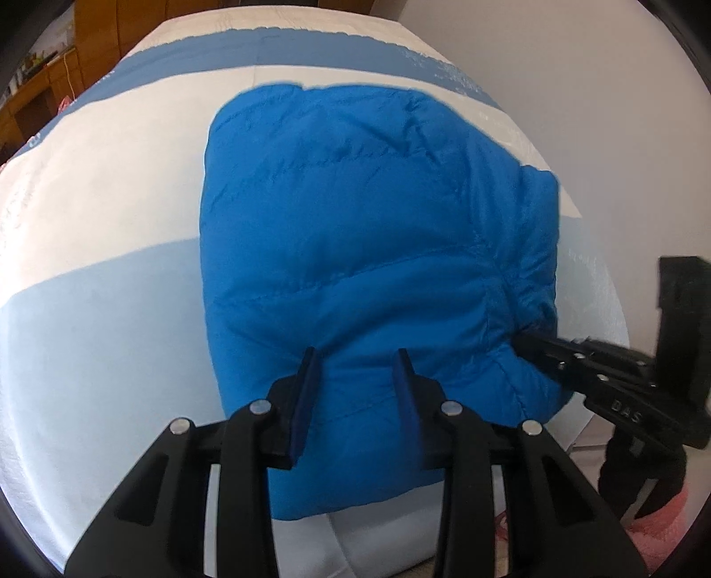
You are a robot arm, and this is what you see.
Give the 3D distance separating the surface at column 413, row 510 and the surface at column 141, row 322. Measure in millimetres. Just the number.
263

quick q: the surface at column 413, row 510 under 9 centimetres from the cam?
No

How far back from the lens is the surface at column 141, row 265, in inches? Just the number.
7.0

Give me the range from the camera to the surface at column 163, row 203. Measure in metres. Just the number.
0.201

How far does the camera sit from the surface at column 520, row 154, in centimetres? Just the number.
46.4

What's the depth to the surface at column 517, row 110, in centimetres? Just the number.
59.3

